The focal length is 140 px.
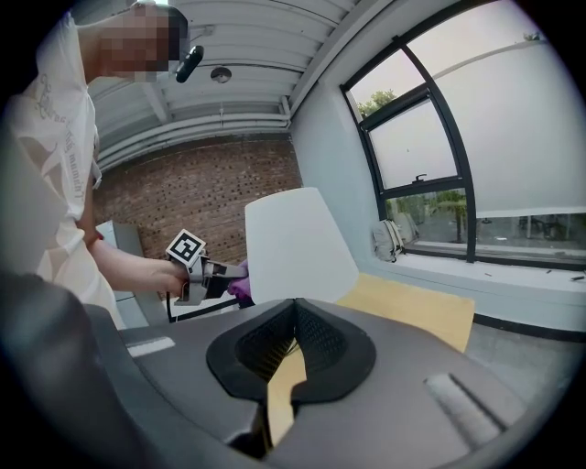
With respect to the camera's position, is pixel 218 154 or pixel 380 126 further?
pixel 218 154

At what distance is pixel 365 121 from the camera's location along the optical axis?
122.4 centimetres

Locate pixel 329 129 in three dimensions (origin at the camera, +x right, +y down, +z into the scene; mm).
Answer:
(418, -1242, 1455)

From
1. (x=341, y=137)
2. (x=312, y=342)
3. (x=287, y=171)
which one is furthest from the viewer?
(x=287, y=171)

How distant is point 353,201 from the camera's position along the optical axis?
1.475 meters

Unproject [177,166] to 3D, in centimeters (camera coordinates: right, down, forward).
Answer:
(-170.8, -93.5, 153.8)

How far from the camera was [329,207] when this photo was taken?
6.209 feet

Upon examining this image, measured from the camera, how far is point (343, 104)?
1287 millimetres

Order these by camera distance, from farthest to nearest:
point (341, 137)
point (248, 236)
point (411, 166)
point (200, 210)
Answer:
1. point (200, 210)
2. point (341, 137)
3. point (411, 166)
4. point (248, 236)

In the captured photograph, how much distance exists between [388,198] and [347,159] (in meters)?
0.626

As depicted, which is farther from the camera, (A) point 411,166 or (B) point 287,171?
(B) point 287,171

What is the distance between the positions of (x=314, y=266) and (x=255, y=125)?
2295 mm

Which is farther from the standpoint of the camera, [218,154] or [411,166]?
[218,154]

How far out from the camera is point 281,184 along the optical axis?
2183 mm

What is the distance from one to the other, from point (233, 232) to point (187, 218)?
683 mm

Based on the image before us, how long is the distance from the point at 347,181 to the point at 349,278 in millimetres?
1527

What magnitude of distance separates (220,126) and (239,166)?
2.085 ft

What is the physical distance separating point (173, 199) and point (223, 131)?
1.229m

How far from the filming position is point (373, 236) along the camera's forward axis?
54.69 inches

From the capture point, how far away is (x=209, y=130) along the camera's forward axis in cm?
153.4

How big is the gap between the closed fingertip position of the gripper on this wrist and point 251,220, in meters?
0.143

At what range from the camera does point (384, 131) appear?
1139 millimetres

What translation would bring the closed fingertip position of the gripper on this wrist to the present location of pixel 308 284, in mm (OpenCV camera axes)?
(24, 19, 71)

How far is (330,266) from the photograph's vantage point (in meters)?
0.188

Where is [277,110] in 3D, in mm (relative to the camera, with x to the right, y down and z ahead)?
(-292, -2042, 1904)

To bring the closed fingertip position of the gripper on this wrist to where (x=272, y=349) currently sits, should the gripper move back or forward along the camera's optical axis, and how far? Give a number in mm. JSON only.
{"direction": "back", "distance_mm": 29}

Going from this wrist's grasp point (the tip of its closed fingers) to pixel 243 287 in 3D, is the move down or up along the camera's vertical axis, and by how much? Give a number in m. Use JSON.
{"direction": "down", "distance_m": 0.081}
